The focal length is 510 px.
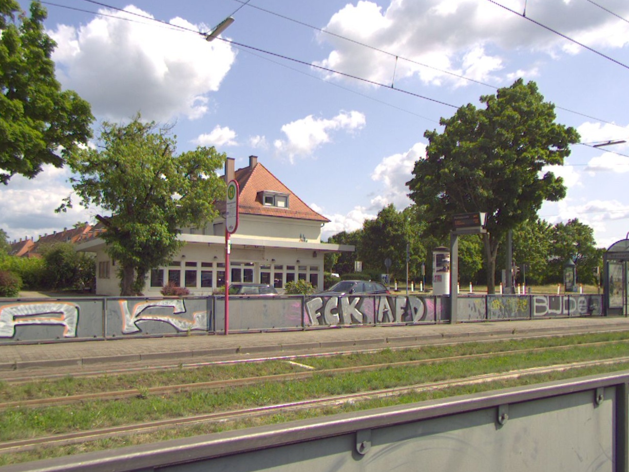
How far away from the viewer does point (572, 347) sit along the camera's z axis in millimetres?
11425

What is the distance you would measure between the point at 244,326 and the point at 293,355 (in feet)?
9.57

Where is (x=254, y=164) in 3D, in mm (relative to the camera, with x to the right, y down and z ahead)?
(-5489, -6128, 45376)

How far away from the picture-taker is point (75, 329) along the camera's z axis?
31.5ft

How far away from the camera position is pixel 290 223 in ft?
145

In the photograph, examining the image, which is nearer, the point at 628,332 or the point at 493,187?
the point at 628,332

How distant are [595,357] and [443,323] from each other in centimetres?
497

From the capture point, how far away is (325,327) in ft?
42.9

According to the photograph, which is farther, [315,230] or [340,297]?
[315,230]

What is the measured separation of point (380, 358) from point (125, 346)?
4.78 metres

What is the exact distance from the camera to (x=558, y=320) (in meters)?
17.0

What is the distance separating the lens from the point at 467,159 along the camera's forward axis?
3225cm

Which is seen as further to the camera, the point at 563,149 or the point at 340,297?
the point at 563,149

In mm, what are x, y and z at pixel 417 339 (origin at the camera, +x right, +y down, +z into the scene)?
(2361, 2331, 12102)

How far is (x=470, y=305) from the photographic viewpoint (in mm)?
17594

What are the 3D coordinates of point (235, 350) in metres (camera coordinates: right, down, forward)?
(-1.56, 2.14, 9.70)

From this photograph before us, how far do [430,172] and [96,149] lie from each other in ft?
62.9

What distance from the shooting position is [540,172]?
1241 inches

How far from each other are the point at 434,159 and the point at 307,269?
10733 millimetres

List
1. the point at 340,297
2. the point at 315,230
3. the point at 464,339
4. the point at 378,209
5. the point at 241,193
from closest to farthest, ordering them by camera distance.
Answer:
the point at 464,339 < the point at 340,297 < the point at 241,193 < the point at 315,230 < the point at 378,209

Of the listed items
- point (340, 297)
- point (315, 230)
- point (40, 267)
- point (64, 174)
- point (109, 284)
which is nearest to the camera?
point (340, 297)

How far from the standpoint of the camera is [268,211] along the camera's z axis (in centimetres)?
4219

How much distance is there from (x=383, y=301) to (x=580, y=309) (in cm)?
1108
